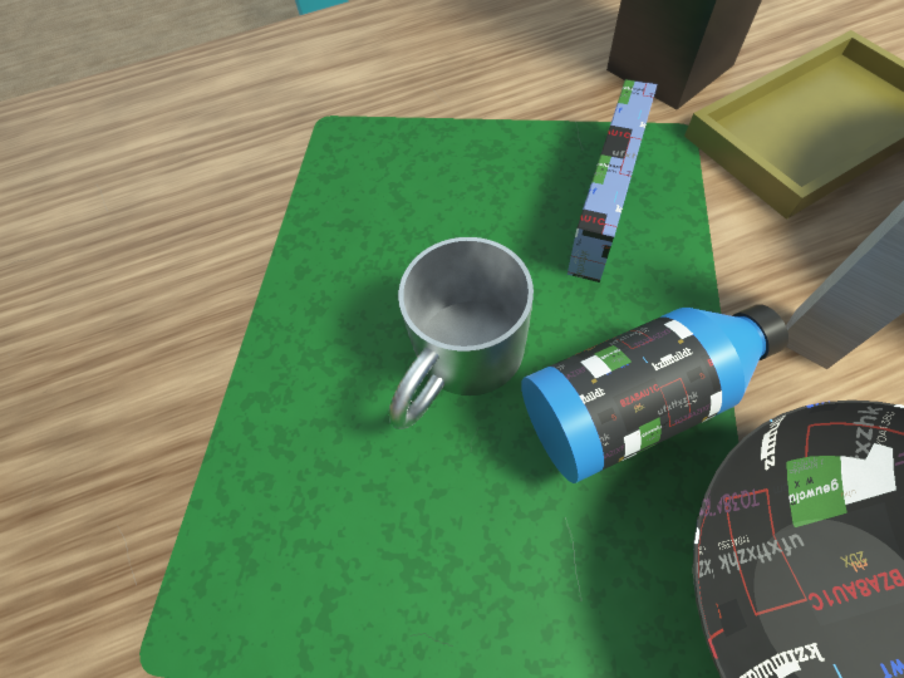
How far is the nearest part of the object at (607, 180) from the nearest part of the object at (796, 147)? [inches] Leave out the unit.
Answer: 1.4
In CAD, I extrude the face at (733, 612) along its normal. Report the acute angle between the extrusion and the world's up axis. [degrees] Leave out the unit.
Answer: 41
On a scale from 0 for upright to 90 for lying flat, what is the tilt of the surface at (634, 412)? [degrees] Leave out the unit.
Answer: 57
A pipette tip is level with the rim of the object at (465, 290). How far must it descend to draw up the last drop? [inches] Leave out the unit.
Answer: 2.5
